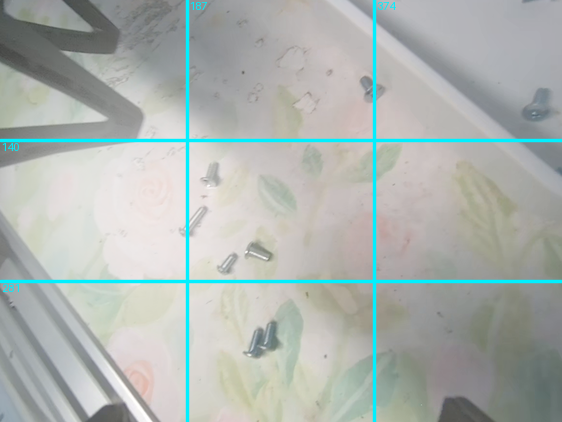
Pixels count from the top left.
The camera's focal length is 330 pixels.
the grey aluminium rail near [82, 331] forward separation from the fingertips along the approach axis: 14.1 cm.
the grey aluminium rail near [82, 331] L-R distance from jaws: Left 15.9 cm.
